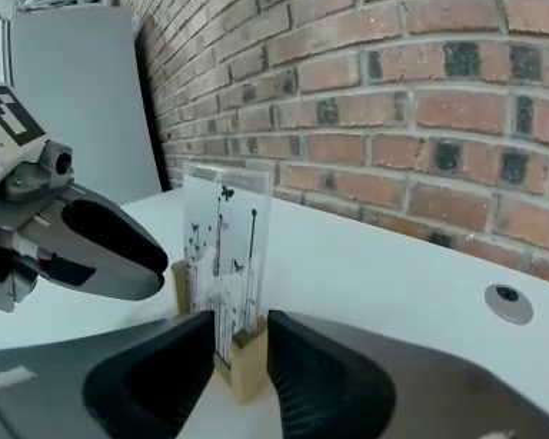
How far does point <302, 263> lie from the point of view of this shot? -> 26.1 cm, roughly.
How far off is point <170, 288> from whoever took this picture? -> Approximately 22.7 cm.
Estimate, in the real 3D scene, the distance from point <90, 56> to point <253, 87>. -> Around 71.5 cm, point to point.
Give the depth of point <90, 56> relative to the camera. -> Depth: 49.7 cm.
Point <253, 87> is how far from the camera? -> Its depth is about 40.1 cm.
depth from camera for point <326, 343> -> Around 7.1 cm.
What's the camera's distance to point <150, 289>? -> Maybe 13.5 cm.
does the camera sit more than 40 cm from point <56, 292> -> nope
